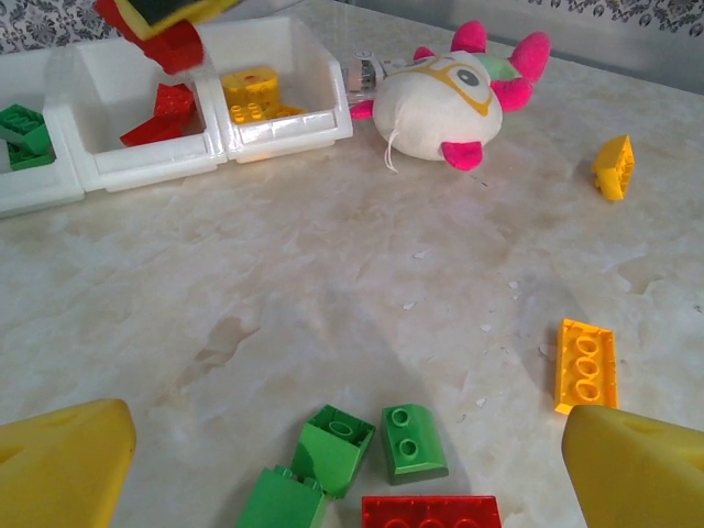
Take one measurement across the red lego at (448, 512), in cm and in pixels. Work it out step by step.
Real size ≈ 6.3 cm
Opposite edges: (362, 512), (497, 512)
Apparent size = 497 − 362 = 135 px
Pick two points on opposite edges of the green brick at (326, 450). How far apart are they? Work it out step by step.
Real size ≈ 3.2 cm
Opposite edges: (300, 438), (359, 465)
Apparent size = √((359 − 300)² + (465 − 438)²) = 65 px
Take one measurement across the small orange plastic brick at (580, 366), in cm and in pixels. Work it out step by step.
Real size ≈ 3.7 cm
Opposite edges: (557, 366), (615, 366)
Apparent size = 615 − 557 = 58 px
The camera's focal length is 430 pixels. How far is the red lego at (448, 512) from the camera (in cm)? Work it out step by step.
Distance from the camera = focal length × real size / apparent size = 430 × 6.3 / 135 = 20.1 cm
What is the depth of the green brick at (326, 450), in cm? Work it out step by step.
Distance from the camera = focal length × real size / apparent size = 430 × 3.2 / 65 = 21.2 cm
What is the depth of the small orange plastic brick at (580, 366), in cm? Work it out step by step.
Distance from the camera = focal length × real size / apparent size = 430 × 3.7 / 58 = 27.4 cm
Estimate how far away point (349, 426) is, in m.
0.241
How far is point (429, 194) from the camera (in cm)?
39.3
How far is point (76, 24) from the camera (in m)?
0.515
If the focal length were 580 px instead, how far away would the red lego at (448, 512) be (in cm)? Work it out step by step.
Distance from the camera = focal length × real size / apparent size = 580 × 6.3 / 135 = 27.1 cm
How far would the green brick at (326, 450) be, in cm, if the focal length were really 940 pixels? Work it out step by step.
Distance from the camera = focal length × real size / apparent size = 940 × 3.2 / 65 = 46.3 cm
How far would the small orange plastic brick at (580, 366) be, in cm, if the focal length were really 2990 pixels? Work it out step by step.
Distance from the camera = focal length × real size / apparent size = 2990 × 3.7 / 58 = 190.7 cm
